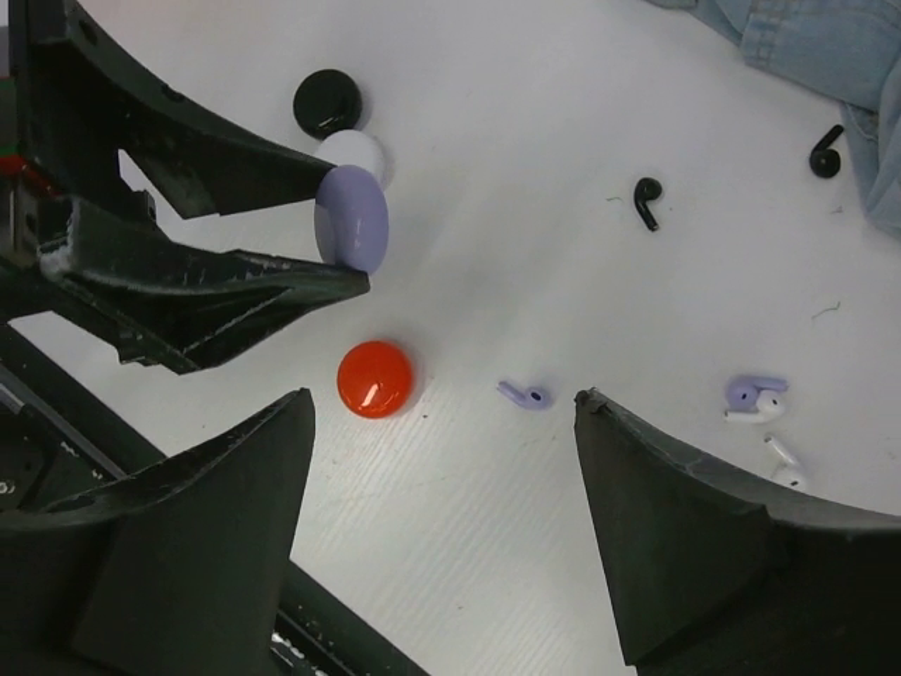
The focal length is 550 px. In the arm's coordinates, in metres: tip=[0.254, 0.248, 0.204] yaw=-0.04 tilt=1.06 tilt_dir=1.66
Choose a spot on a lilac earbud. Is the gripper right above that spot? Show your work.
Lilac earbud: pixel (537, 400)
Where the gripper would land: (512, 416)
Gap right in the image ≈ 0.016 m
Gap up in the image ≈ 0.010 m
Image right, in the arm's axes = (cos(yaw), sin(yaw)) = (cos(-0.04), sin(-0.04)) = (0.999, -0.040)
Image up, in the arm's axes = (-sin(yaw), cos(yaw)) = (0.040, 0.999)
Move = gap right × image right + gap up × image up = 0.016 × (0.999, -0.040) + 0.010 × (0.040, 0.999) = (0.016, 0.009) m
Goal = tip + move = (0.254, 0.248) + (0.016, 0.009) = (0.270, 0.257) m
Distance to move = √(0.016² + 0.009²) = 0.018 m
Lined up (within 0.02 m)? 0.018 < 0.02, so yes
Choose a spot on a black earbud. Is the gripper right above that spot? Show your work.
Black earbud: pixel (824, 158)
Where the gripper would land: (512, 416)
Gap right in the image ≈ 0.181 m
Gap up in the image ≈ 0.144 m
Image right, in the arm's axes = (cos(yaw), sin(yaw)) = (cos(-0.04), sin(-0.04)) = (0.999, -0.040)
Image up, in the arm's axes = (-sin(yaw), cos(yaw)) = (0.040, 0.999)
Move = gap right × image right + gap up × image up = 0.181 × (0.999, -0.040) + 0.144 × (0.040, 0.999) = (0.187, 0.137) m
Goal = tip + move = (0.254, 0.248) + (0.187, 0.137) = (0.441, 0.385) m
Distance to move = √(0.187² + 0.137²) = 0.232 m
Lined up (within 0.02 m)? 0.232 ≥ 0.02, so no
